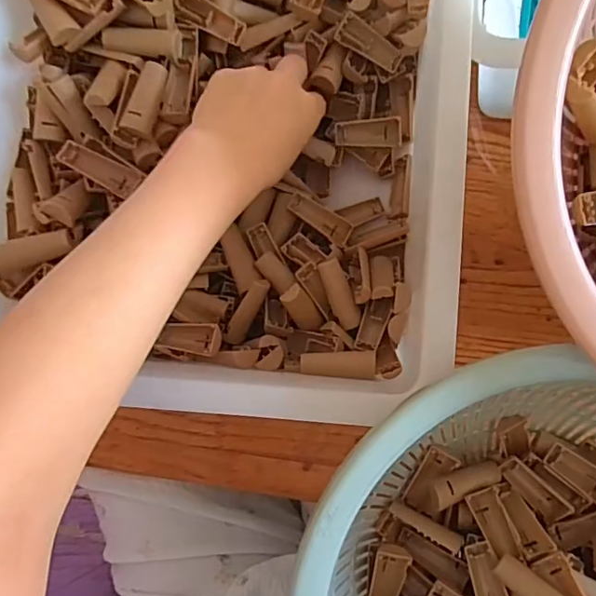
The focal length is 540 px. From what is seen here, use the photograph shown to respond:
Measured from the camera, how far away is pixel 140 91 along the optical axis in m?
0.37

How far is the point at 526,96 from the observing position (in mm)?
218

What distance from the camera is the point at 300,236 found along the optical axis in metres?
0.39

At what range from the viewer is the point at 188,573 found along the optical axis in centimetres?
42.3

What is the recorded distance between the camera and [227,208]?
0.31 m

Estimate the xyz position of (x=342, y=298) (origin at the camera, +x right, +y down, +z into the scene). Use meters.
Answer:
(0.034, 0.002, 0.372)

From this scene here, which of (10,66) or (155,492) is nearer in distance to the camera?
(10,66)

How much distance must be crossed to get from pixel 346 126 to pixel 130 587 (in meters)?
0.40

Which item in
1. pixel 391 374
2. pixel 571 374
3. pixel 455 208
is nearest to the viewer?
pixel 571 374

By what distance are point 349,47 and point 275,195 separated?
0.12 metres

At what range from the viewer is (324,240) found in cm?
40.7

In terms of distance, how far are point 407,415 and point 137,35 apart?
31.1cm

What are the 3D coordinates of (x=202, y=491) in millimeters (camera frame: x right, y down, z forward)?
(-77, 166, 457)

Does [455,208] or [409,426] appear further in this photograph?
[455,208]

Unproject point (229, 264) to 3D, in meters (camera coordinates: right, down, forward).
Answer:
(-0.045, -0.022, 0.395)

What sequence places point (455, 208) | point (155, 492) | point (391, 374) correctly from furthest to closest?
point (155, 492), point (391, 374), point (455, 208)

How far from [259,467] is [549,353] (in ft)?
0.80

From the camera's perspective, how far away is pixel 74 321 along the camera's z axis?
0.812 feet

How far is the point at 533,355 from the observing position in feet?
0.83

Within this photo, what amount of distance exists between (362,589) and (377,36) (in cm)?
38.2

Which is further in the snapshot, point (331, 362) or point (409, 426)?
point (331, 362)

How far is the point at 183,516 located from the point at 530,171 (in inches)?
14.38

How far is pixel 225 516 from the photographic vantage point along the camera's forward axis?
449mm
